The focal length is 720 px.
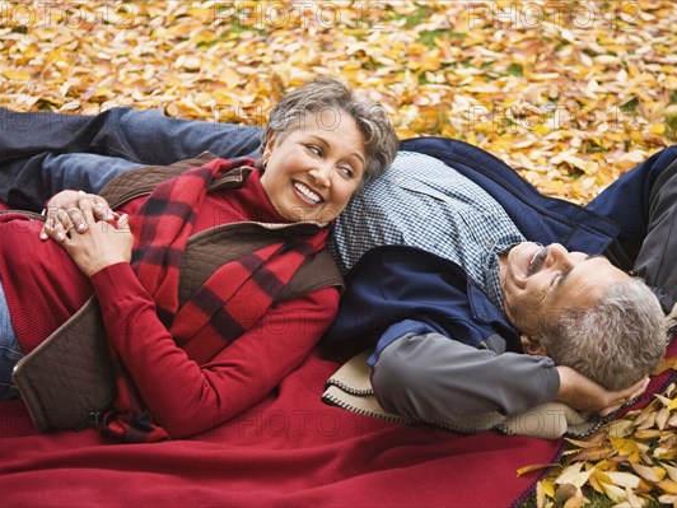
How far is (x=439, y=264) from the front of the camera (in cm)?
301

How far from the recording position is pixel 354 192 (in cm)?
321

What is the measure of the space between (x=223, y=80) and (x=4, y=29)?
2.30 metres

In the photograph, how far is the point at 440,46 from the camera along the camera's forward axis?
603 cm

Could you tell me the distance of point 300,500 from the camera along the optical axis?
242 centimetres

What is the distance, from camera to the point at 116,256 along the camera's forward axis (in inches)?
103

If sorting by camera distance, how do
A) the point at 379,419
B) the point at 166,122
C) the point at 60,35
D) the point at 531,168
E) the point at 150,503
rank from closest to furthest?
the point at 150,503 → the point at 379,419 → the point at 166,122 → the point at 531,168 → the point at 60,35

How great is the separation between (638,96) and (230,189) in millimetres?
3643

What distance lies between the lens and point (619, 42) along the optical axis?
6.02 metres

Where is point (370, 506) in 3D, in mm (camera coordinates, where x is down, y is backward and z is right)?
(856, -2436, 110)

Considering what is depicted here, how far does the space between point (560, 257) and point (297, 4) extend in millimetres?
4785

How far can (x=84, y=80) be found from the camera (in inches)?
221

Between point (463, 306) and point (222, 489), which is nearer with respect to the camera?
point (222, 489)

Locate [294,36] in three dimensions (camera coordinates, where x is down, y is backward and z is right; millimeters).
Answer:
(-1911, -6297, -385)

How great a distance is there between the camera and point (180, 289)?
272 cm

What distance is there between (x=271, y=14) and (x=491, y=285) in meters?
4.46

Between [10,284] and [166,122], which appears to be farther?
[166,122]

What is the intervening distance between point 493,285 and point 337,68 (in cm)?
332

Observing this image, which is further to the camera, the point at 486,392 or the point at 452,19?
the point at 452,19

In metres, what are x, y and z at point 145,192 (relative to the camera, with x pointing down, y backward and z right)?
(-0.26, -3.07, -0.82)

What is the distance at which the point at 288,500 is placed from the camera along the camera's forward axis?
2410 mm

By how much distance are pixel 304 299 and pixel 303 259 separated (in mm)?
166

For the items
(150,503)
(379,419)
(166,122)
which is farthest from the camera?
(166,122)
